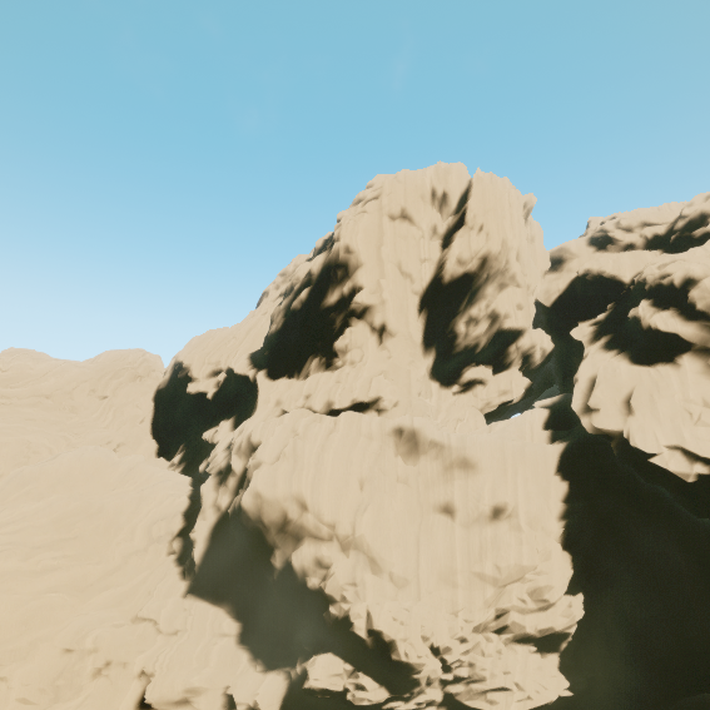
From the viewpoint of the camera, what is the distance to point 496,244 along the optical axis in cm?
3049

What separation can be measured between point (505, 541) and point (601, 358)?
1588cm

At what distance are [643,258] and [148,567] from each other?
158ft

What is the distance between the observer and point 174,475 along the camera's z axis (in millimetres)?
34912

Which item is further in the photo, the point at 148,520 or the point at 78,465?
the point at 78,465

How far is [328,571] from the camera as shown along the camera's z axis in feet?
68.6

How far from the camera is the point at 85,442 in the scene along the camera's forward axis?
131ft

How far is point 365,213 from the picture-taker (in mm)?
30596

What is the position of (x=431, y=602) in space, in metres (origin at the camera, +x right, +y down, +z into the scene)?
(3.93, 12.90, 21.18)

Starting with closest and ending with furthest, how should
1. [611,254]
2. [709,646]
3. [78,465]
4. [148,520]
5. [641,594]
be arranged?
1. [709,646]
2. [641,594]
3. [148,520]
4. [78,465]
5. [611,254]

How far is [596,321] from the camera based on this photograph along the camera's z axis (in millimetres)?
36458

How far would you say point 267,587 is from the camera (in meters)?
23.8

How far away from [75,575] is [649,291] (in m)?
44.9

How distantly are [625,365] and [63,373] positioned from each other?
54.1 meters

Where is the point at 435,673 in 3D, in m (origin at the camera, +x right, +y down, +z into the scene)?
(3.78, 15.19, 19.47)

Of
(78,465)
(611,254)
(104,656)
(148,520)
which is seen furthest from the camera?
(611,254)

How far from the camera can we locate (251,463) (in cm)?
2385

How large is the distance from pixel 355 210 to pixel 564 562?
88.3ft

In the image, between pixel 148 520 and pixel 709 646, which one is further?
pixel 148 520

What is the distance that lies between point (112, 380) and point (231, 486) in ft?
99.2

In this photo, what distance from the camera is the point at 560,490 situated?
2326 cm

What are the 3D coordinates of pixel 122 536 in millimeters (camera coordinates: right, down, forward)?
(-16926, 13140, 28419)
